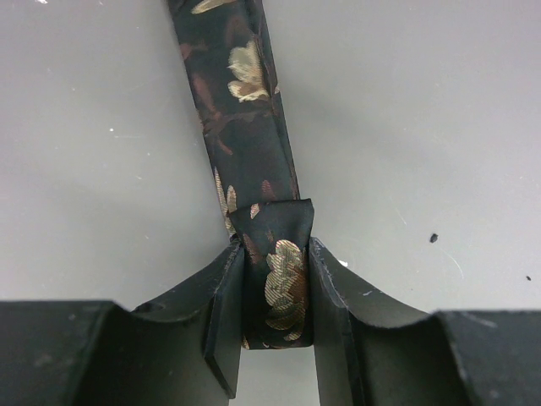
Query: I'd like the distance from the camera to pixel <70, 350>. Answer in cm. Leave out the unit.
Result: 3.3
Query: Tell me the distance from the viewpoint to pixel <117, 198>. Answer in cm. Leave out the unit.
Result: 15.4
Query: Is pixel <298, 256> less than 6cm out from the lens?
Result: No
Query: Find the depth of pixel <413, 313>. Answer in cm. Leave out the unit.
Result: 7.1
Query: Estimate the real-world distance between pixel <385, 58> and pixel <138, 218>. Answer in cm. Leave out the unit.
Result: 13.7
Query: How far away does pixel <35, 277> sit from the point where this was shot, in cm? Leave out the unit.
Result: 15.5
